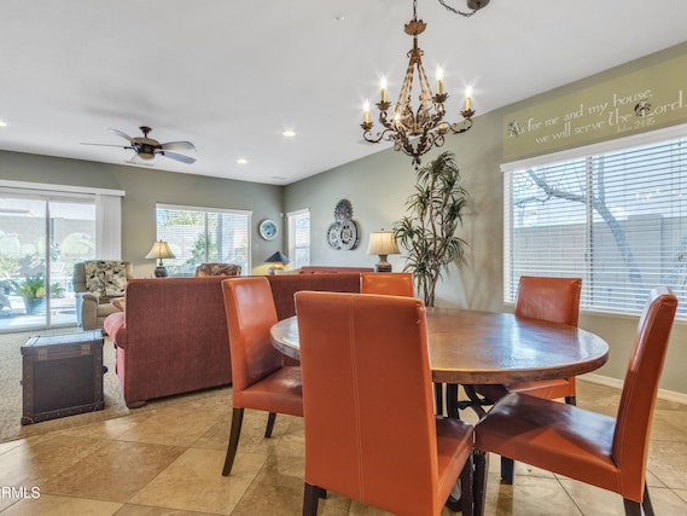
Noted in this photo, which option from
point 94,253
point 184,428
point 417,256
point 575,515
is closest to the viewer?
point 575,515

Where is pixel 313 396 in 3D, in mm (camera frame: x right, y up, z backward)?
(-95, -431, -1099)

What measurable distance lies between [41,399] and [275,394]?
179 centimetres

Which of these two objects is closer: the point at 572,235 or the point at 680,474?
the point at 680,474

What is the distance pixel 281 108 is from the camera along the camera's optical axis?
3707mm

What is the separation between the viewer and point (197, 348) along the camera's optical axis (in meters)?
2.75

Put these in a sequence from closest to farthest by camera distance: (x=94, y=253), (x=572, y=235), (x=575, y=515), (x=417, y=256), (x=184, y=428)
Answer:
(x=575, y=515) → (x=184, y=428) → (x=572, y=235) → (x=417, y=256) → (x=94, y=253)

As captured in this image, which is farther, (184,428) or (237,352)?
(184,428)

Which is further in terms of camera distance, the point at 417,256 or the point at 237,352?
the point at 417,256

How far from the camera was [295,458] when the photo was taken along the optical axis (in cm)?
190

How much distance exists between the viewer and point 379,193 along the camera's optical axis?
17.1 ft

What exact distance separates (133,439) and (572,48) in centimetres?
400

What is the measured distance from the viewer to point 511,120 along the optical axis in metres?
3.60

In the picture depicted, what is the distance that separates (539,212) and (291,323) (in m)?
2.86

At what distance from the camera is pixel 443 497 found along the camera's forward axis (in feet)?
3.32

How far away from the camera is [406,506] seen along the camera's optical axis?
98 centimetres

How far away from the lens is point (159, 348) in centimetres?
260

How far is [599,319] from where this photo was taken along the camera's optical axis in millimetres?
3026

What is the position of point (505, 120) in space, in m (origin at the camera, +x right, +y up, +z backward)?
(1.65, 1.41, -3.65)

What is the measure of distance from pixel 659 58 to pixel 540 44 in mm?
966

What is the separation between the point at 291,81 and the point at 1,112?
319 centimetres

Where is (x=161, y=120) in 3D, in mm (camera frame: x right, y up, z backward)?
(-2052, 1547, -3963)

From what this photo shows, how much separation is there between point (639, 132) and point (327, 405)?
3.27m
